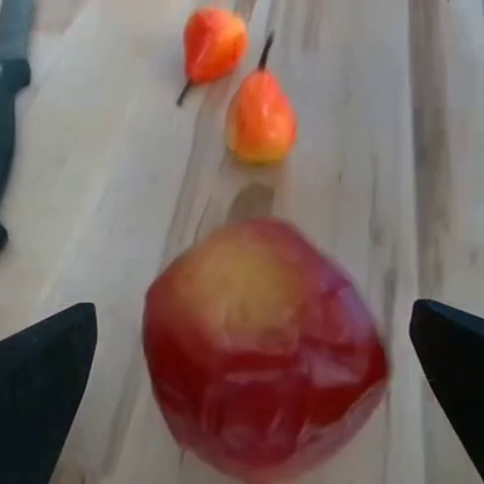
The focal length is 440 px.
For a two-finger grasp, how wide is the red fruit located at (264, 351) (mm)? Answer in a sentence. Side to side, the width of the red fruit located at (264, 351) is about 50 millimeters.
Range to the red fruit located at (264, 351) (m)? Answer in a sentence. Along the camera's viewing axis, the red fruit located at (264, 351) is 0.085 meters out.
